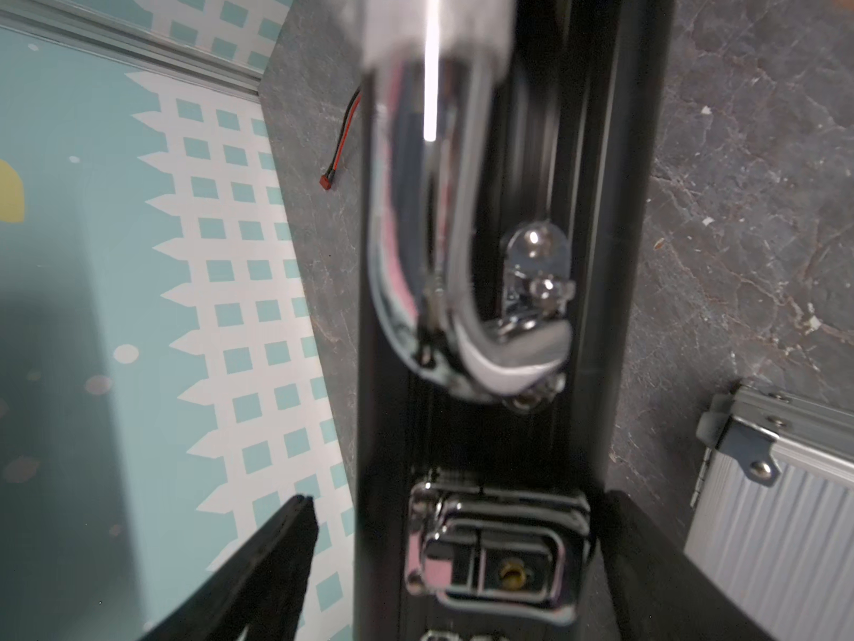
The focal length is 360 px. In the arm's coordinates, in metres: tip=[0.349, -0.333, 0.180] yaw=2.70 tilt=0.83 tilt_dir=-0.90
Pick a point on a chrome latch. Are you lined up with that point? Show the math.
Chrome latch: at (480, 550)
Spot straight below the gripper: (456, 513)
Offset right in the picture ≈ 0.018 m
Offset up in the picture ≈ 0.006 m (as if seen from straight overhead; perspective puts the point's pixel below the landing spot)
Picture right, in the arm's axes = (cos(yaw), sin(yaw)) = (cos(2.70), sin(2.70)) = (-0.904, 0.427)
Picture up, in the arm's axes = (-sin(yaw), cos(yaw)) = (-0.427, -0.904)
Move = offset right × picture right + offset up × picture up = 0.018 × (-0.904, 0.427) + 0.006 × (-0.427, -0.904) = (-0.019, 0.002) m
Goal = tip + move = (0.349, -0.333) + (-0.019, 0.002) = (0.330, -0.331) m
Length of the move = √((-0.019)² + 0.002²) = 0.019 m
Lined up (within 0.02 m)? 0.019 < 0.02, so yes
